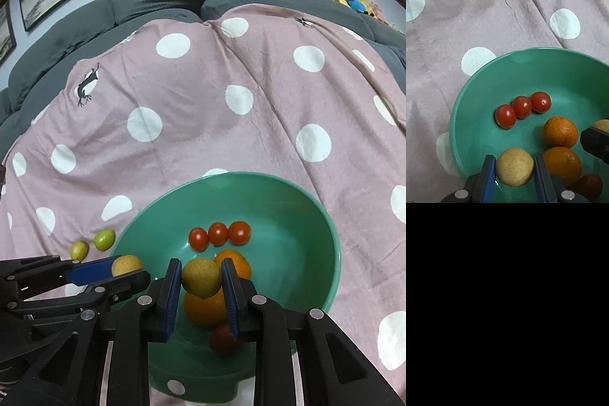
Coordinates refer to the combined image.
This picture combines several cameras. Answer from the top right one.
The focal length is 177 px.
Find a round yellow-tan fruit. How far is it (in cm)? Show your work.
Location: (515, 171)
Endpoints: (511, 186), (518, 147)
Span in pixels = √((518 − 511)² + (186 − 147)²) = 40 px
Physical span ≈ 2.5 cm
Distance from the camera = focal length × physical span ÷ span in pixels = 177 × 2.5 ÷ 40 = 11.1 cm
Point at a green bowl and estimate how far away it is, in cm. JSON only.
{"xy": [574, 63], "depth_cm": 21.5}
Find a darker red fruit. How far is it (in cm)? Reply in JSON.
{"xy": [589, 185], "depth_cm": 16.1}
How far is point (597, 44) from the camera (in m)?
0.33
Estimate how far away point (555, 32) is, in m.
0.33
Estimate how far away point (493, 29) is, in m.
0.32
